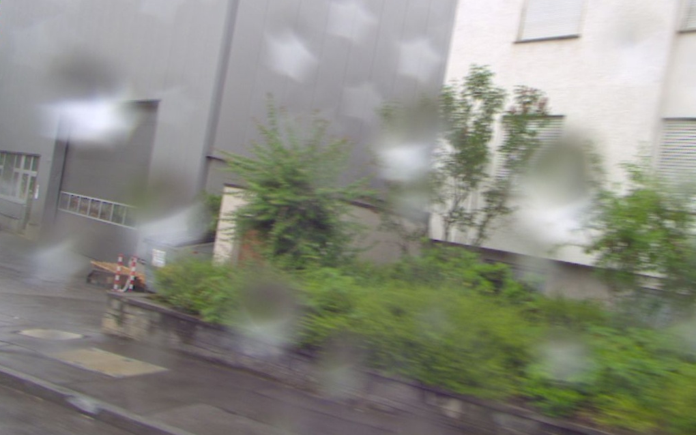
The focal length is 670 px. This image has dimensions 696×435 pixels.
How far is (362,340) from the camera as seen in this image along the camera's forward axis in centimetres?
650

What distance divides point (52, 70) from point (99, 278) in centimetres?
1419

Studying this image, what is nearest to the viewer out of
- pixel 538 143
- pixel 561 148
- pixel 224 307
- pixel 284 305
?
pixel 284 305

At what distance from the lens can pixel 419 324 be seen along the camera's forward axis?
6386mm

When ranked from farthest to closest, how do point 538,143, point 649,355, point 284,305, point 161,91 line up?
point 161,91, point 538,143, point 284,305, point 649,355

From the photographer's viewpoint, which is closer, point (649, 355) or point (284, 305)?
point (649, 355)

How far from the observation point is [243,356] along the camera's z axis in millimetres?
7262

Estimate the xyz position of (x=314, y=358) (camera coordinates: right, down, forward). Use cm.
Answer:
(-34, 140, 684)

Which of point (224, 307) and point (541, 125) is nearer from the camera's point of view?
point (224, 307)

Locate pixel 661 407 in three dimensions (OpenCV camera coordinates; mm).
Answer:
(2591, 1511, 5415)

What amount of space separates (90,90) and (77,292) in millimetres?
12025

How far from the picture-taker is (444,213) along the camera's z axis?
13.4 meters

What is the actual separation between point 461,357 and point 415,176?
209 inches

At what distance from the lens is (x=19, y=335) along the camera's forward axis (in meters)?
8.11

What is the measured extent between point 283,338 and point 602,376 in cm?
317

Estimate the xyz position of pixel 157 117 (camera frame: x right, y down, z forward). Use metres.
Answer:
(-5.42, -2.72, 19.57)

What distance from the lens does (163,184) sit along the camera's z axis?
1881cm

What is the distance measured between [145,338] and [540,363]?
4.65m

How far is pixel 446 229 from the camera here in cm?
1124

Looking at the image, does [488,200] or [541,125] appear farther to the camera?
[488,200]

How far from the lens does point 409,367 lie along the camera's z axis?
6.18 meters

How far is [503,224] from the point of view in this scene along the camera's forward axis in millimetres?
12346

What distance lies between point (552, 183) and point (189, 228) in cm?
918
